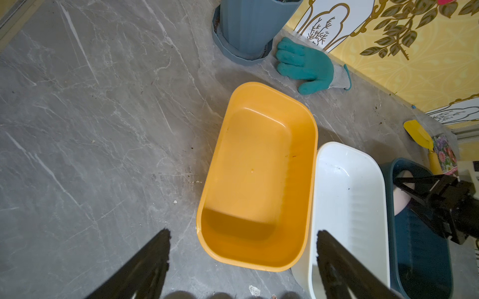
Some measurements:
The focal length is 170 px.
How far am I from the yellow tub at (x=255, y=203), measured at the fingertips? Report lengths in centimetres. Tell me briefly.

It measures 20.3 cm.

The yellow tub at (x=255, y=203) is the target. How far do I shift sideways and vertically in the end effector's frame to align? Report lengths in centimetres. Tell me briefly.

It's 2.5 cm right and 12.9 cm down.

